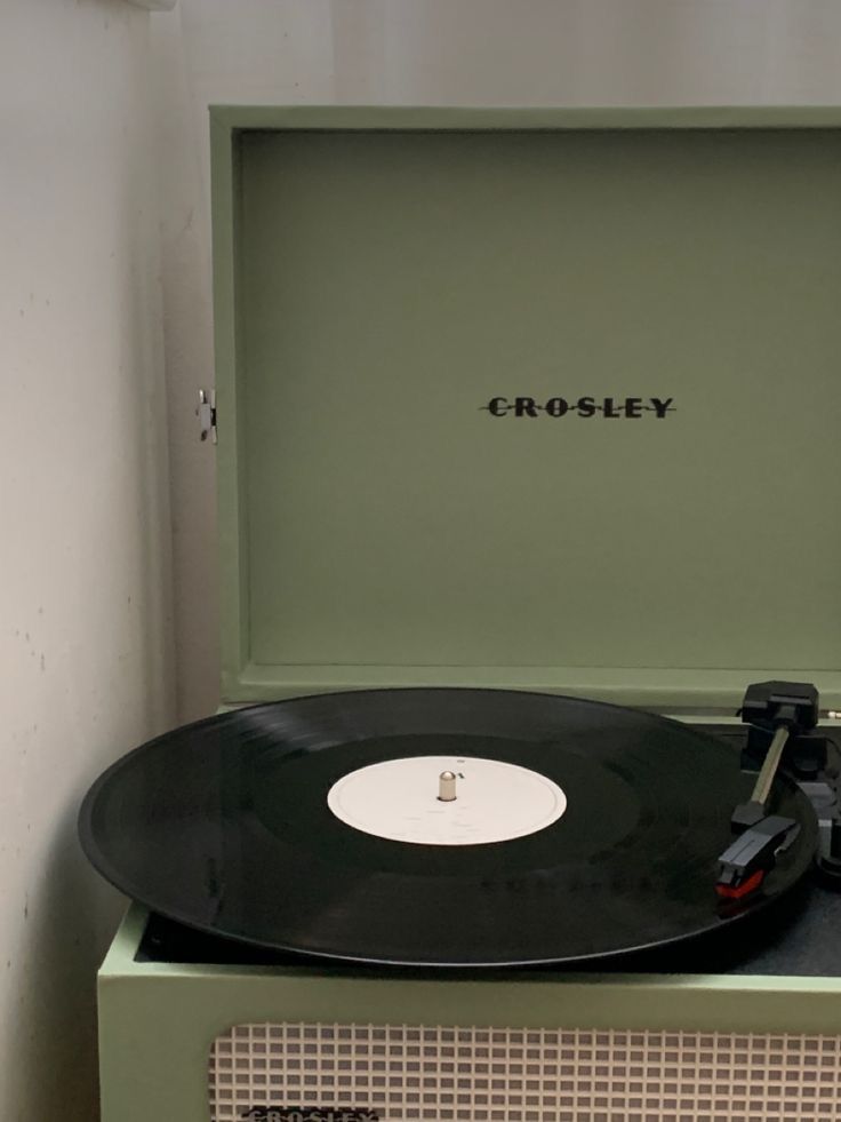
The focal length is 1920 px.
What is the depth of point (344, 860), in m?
0.76
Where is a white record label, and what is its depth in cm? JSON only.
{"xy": [455, 818], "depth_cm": 80.4}
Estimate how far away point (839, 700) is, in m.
0.96
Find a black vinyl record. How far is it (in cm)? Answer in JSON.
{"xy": [417, 894], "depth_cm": 72.8}
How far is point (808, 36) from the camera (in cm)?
102.0
